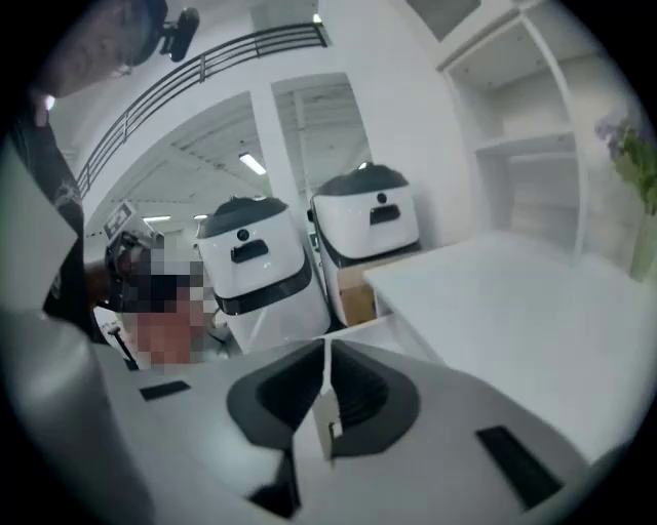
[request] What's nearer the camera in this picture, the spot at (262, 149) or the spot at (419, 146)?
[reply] the spot at (419, 146)
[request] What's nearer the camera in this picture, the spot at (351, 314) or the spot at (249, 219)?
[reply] the spot at (351, 314)
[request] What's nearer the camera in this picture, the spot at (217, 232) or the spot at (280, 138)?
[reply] the spot at (217, 232)
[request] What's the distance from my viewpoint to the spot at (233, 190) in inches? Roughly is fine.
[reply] 132 inches
